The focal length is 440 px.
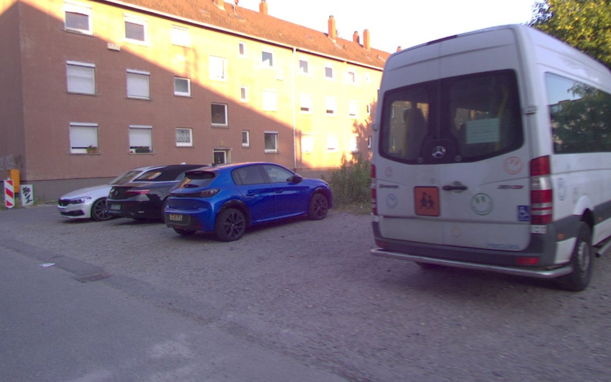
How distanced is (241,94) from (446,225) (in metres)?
25.4

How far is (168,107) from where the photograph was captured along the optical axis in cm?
2431

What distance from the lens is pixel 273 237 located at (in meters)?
8.70

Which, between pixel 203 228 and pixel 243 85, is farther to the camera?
pixel 243 85

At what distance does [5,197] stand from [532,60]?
21.9 metres

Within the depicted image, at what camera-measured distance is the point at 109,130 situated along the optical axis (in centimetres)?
2207

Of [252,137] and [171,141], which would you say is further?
[252,137]

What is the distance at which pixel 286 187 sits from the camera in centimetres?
954

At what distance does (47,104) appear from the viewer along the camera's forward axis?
65.8ft

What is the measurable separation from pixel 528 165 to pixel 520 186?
19 cm

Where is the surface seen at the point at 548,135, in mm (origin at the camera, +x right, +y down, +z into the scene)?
(2040, -454, 3624)

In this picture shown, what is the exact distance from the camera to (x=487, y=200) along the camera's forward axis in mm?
3939

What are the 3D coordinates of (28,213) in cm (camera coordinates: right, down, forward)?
(-1032, 79, 1712)

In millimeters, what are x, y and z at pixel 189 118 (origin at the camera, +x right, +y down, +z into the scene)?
(-6553, -3994, 25281)

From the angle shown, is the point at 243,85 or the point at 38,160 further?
the point at 243,85

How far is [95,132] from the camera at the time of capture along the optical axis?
21719mm

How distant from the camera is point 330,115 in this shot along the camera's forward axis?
36350mm

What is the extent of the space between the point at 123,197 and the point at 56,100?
12134mm

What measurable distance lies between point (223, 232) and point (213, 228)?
0.26 meters

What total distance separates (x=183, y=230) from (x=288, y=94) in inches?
930

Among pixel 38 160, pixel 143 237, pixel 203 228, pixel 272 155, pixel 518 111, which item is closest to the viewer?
pixel 518 111

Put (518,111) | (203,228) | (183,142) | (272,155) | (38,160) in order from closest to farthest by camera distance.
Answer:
(518,111)
(203,228)
(38,160)
(183,142)
(272,155)

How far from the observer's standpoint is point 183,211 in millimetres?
8569
